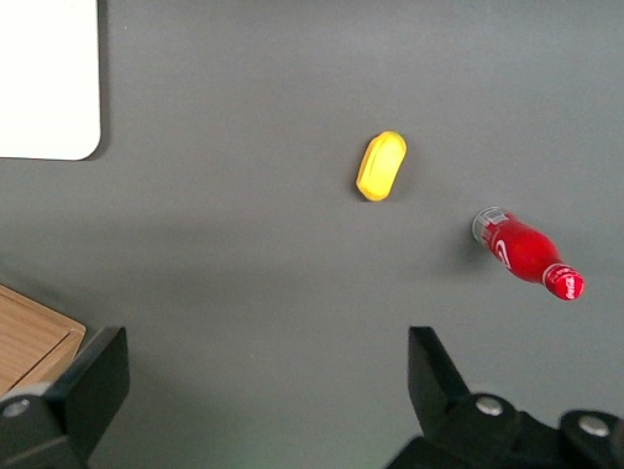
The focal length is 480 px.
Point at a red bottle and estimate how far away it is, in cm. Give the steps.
Location: (527, 251)
Opposite edges: (515, 275), (542, 234)
Size in pixels = √((542 − 515)² + (275 − 234)²) = 49 px
Actual size ≈ 5.0 cm
Depth = focal length × actual size / size in pixels = 480 × 5.0 / 49 = 49.0 cm
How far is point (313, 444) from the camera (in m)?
0.643
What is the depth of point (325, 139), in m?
0.578
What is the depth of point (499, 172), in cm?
58.1
